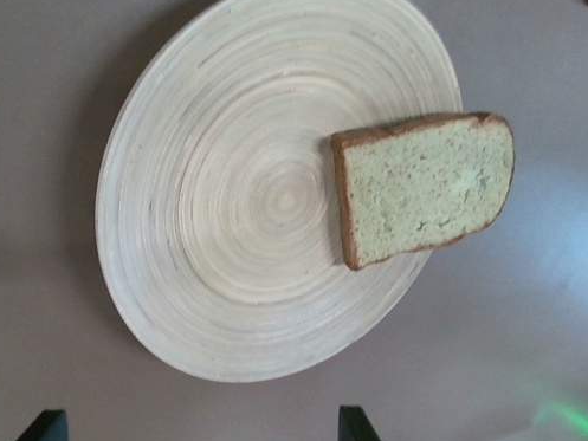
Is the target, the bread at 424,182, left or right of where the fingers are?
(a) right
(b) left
(a)

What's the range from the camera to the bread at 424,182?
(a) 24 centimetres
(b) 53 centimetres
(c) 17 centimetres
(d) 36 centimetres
(d)

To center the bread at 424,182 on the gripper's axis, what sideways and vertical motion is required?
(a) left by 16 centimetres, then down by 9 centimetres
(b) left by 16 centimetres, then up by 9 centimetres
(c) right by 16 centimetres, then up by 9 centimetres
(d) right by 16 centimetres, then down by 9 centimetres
(c)

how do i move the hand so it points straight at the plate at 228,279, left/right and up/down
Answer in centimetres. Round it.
right by 1 centimetre / up by 2 centimetres

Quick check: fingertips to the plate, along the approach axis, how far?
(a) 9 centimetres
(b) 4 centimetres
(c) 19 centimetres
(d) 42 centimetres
(c)

